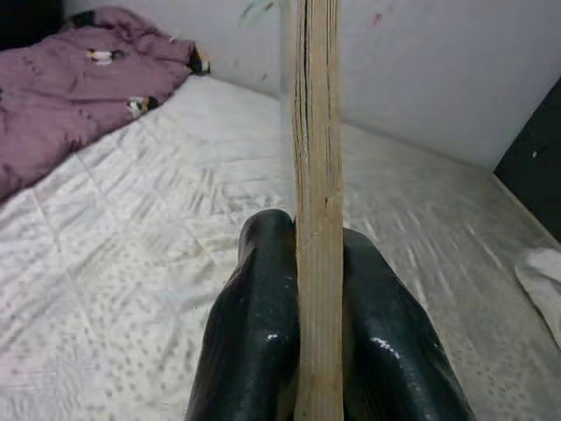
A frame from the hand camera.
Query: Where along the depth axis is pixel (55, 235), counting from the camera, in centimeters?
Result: Pixel (55, 235) is at a depth of 55.2 cm.
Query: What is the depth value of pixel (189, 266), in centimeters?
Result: From the lens, pixel (189, 266) is about 58.0 cm away.
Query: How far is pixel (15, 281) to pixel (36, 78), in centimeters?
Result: The direct distance between pixel (15, 281) and pixel (36, 78) works out to 68.4 cm.
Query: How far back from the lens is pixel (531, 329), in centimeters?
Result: In this image, the depth of pixel (531, 329) is roughly 72.8 cm.
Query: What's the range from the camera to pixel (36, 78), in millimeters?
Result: Pixel (36, 78) sits 915 mm from the camera.
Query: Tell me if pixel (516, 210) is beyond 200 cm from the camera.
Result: no
